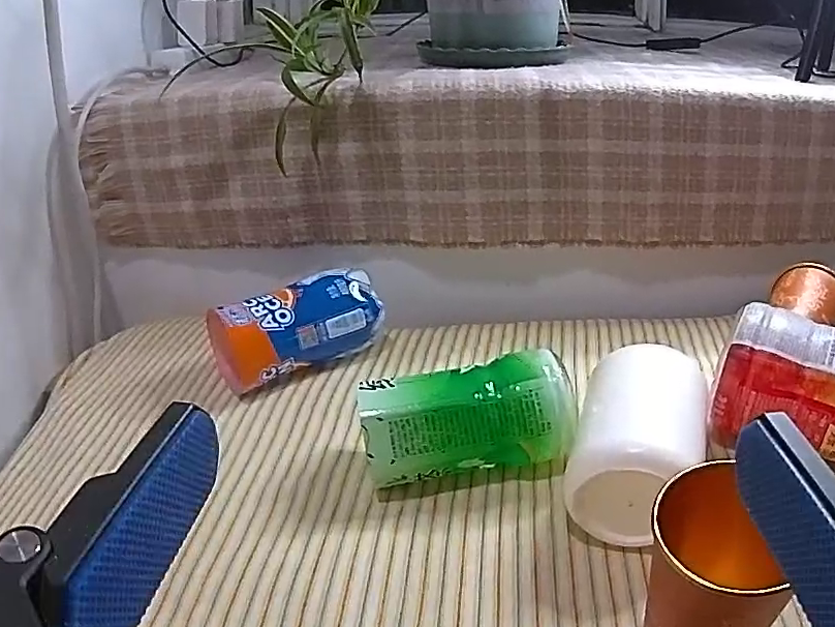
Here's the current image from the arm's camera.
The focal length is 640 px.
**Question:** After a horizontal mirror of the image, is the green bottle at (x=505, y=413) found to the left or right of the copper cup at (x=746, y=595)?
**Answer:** Right

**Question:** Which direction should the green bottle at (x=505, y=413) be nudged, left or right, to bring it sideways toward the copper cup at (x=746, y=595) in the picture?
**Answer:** Right

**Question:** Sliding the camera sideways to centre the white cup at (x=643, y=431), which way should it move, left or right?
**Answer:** Right

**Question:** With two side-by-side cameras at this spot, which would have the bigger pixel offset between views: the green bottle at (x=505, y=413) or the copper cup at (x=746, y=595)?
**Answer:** The copper cup

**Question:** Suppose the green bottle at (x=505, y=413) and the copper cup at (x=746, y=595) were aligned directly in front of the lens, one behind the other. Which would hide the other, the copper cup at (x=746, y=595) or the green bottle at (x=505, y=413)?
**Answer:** The copper cup

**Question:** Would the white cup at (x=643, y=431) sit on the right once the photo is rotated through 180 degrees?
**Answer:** No

